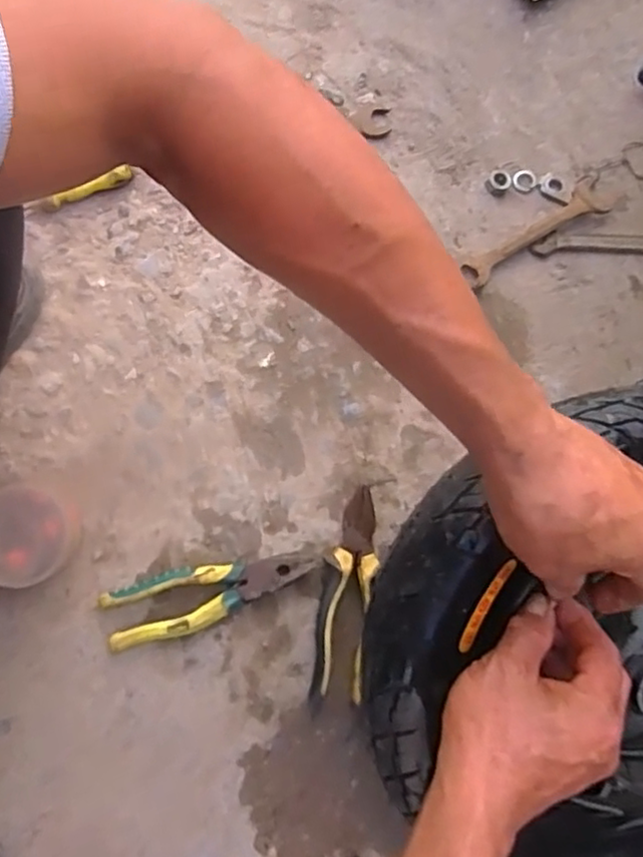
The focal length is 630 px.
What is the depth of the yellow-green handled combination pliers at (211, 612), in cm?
57.5
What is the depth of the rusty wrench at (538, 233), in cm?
66.8
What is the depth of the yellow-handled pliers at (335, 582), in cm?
57.7
